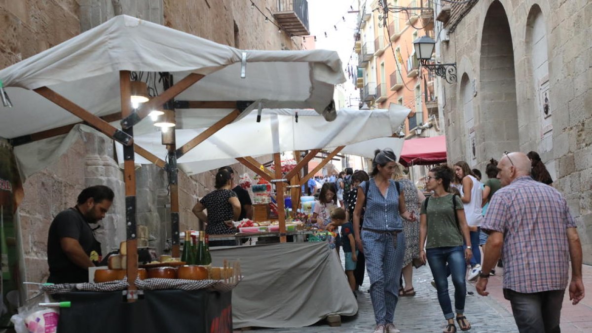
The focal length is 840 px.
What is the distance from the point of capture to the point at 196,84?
6.87 m

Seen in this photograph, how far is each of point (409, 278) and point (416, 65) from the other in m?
31.2

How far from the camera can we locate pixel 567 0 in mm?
11562

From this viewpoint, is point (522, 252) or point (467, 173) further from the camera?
point (467, 173)

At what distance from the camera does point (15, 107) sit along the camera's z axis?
6109 mm

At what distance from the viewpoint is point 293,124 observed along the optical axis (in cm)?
1052

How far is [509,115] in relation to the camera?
17859 millimetres

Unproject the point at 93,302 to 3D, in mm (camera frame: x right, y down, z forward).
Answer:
(-1230, 826, 5129)

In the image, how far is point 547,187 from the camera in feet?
17.1

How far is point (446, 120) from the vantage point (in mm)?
21953

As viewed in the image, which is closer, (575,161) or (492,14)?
(575,161)

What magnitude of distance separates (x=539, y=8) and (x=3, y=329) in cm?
1052

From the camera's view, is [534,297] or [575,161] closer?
[534,297]

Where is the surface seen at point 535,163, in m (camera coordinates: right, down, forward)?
(2.42, -0.03, 8.52)

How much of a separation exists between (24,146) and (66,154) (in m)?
2.40

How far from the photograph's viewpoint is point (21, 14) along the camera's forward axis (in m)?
7.74

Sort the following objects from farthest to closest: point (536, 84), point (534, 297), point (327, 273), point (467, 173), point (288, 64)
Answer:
point (536, 84) → point (467, 173) → point (327, 273) → point (288, 64) → point (534, 297)

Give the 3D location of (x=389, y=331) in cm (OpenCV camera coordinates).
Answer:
(85, 150, 764)

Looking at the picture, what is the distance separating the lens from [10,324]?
605 cm

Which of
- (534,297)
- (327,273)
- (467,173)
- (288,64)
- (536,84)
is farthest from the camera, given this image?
(536,84)

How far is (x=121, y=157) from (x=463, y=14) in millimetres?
11370

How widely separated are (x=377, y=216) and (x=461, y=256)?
0.88 m

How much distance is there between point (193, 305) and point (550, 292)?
2.15m
